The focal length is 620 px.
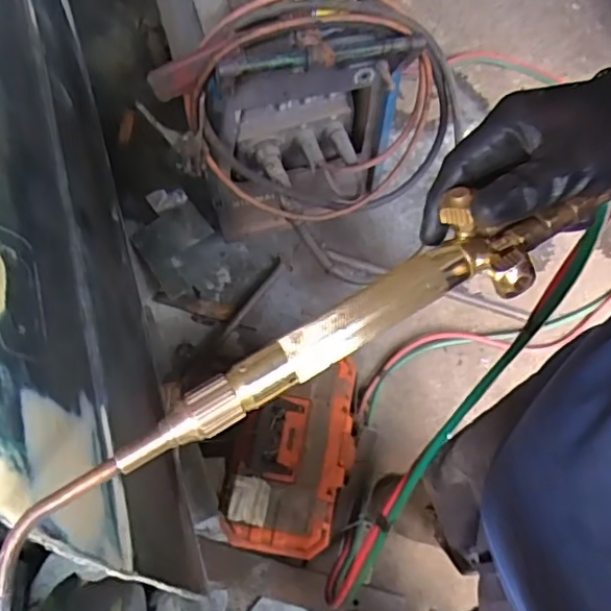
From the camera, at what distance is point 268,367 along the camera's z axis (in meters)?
0.330

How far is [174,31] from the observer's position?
4.022 ft

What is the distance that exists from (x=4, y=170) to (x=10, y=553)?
273 millimetres

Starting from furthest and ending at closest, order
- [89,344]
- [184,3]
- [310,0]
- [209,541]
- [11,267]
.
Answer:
[209,541] > [184,3] > [310,0] > [89,344] > [11,267]

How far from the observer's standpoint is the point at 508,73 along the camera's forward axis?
192.0cm

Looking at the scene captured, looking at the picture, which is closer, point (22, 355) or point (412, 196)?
point (22, 355)

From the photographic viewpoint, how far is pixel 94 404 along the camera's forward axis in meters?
0.452

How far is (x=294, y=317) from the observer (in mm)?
1508

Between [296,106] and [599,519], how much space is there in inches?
39.30

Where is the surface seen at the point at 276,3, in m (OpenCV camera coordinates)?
(-0.043, -0.468, 0.929)

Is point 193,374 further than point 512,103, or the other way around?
point 193,374

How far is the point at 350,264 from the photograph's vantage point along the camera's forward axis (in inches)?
62.16

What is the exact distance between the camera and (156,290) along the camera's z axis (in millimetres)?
1512

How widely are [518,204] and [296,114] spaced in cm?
92.5

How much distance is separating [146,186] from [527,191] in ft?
4.417

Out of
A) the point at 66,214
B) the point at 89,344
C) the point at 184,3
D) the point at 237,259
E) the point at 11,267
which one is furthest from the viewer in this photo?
the point at 237,259

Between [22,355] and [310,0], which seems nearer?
[22,355]

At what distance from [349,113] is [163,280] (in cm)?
60.7

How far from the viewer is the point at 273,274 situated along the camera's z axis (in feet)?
5.029

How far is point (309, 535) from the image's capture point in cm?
114.9

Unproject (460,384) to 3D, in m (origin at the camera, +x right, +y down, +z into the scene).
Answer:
(0.367, 0.180, 1.448)

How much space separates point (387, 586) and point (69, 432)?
3.483 ft

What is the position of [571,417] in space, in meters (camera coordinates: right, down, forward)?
(0.156, 0.064, 0.356)
